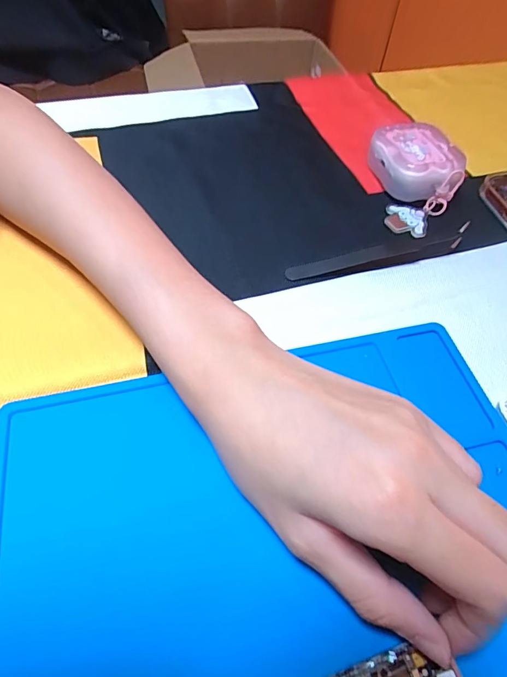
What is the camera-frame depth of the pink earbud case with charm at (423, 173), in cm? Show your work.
Edges: (415, 122), (415, 238)
Physical size across the line of sight ≈ 8.0 cm
Size in pixels = 238 − 122 = 116 px
Focal length ≈ 410 px
Distance from the camera = focal length × physical size / size in pixels = 410 × 8.0 / 116 = 28.3 cm
